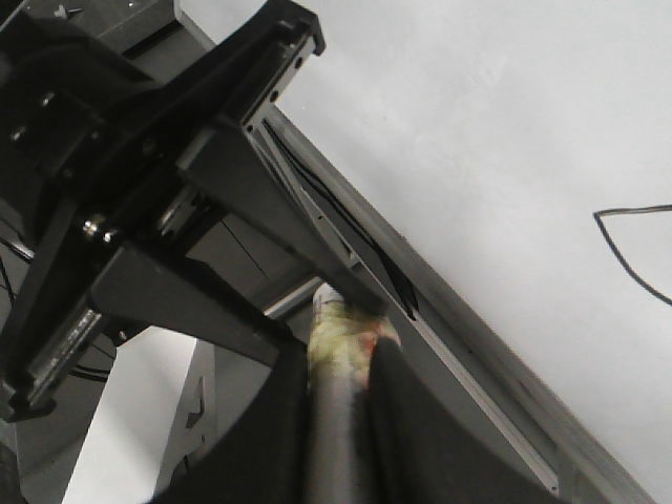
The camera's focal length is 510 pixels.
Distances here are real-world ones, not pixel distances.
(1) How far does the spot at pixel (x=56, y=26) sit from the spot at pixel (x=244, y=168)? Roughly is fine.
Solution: 7cm
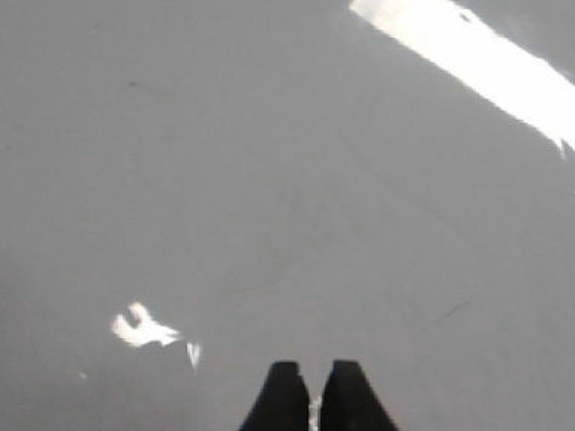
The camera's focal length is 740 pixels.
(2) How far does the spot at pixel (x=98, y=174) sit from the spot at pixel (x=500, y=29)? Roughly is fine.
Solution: 13cm
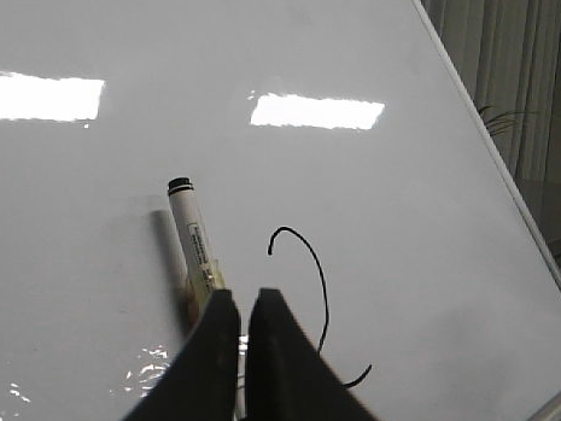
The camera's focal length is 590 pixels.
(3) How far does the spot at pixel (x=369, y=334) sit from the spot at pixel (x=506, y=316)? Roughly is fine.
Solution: 21cm
